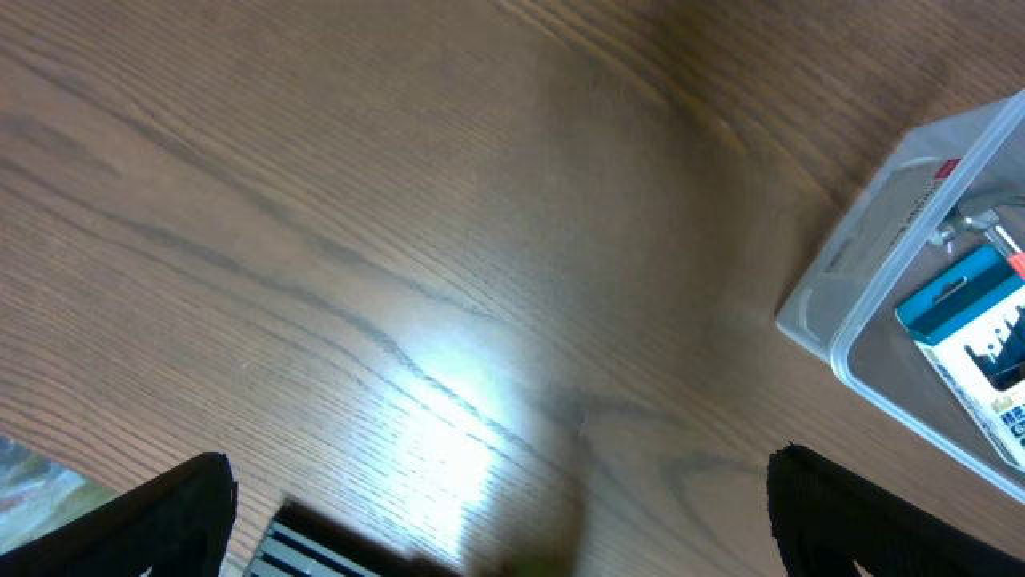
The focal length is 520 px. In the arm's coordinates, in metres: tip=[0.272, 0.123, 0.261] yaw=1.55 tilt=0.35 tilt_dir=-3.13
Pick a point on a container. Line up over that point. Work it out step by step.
Container: at (958, 157)
Going straight down, the gripper lands at: (518, 295)
Error right in the image: about 0.226 m
Error up in the image: about 0.085 m
Image right, in the arm's axes = (cos(yaw), sin(yaw)) = (cos(1.55), sin(1.55)) = (0.021, 1.000)
Image up, in the arm's axes = (-sin(yaw), cos(yaw)) = (-1.000, 0.021)
Move = error right * image right + error up * image up = 0.226 * (0.021, 1.000) + 0.085 * (-1.000, 0.021) = (-0.080, 0.228) m
New position = tip + move = (0.272, 0.123) + (-0.080, 0.228) = (0.192, 0.351) m
Distance to move = sqrt((-0.080)^2 + 0.228^2) = 0.242 m
Already lined up (within 0.02 m)? 0.242 >= 0.02, so no
